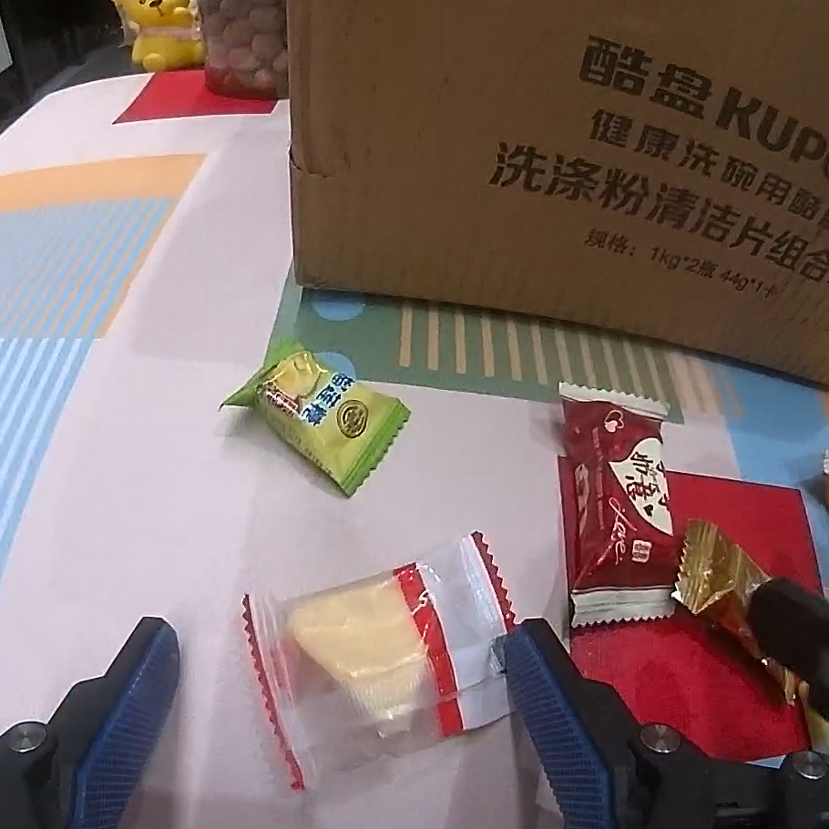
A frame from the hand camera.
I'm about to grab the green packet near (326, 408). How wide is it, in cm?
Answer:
2.3 centimetres
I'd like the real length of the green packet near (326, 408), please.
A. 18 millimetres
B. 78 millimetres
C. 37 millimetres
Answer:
C. 37 millimetres
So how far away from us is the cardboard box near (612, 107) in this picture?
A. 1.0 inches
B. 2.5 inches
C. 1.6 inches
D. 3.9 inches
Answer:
D. 3.9 inches
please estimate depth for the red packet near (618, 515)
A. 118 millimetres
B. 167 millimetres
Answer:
A. 118 millimetres
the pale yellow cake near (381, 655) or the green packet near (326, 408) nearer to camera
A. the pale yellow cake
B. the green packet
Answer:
A. the pale yellow cake
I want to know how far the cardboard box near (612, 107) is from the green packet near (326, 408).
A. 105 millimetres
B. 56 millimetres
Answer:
A. 105 millimetres
